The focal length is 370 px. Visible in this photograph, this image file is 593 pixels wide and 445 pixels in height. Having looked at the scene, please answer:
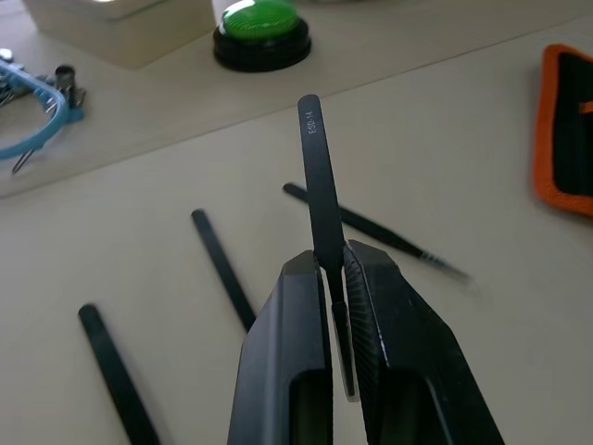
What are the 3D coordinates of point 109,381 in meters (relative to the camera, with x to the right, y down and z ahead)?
(-0.074, 0.063, 0.145)

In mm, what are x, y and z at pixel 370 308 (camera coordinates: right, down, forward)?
(14, 16, 68)

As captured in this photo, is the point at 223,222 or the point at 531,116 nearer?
the point at 223,222

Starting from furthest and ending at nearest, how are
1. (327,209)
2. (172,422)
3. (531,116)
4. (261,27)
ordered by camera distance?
(261,27) > (531,116) > (172,422) > (327,209)

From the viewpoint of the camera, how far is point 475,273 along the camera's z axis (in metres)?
0.168

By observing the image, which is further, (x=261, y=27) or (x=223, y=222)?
(x=261, y=27)

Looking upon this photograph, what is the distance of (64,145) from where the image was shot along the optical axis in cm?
25.5

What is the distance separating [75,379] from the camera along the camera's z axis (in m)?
0.147

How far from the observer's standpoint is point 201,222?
0.198 meters

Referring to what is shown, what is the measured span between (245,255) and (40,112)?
0.220 m

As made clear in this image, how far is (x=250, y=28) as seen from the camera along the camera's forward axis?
0.965 feet

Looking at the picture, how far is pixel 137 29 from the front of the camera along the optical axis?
292 millimetres

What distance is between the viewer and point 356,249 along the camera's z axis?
9.0cm

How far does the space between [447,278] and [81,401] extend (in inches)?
6.35

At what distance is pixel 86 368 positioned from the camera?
15.0 cm

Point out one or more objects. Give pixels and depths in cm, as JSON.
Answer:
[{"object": "black tweezer", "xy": [320, 184], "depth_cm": 11.0}]

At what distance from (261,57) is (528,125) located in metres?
0.203

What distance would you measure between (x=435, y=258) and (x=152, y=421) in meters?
0.139
